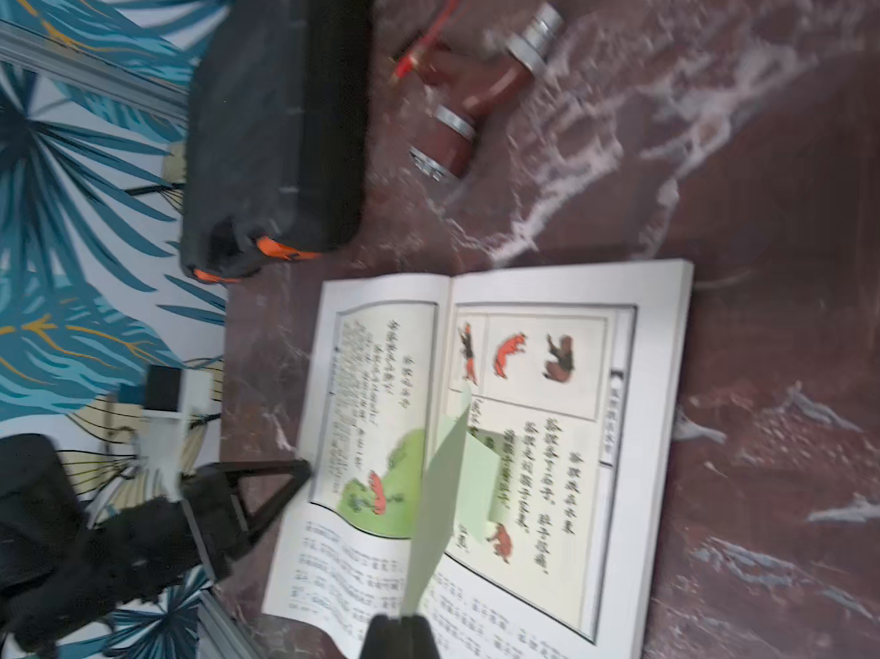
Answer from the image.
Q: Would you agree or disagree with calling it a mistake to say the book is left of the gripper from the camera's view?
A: agree
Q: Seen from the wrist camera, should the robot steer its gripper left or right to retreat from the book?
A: left
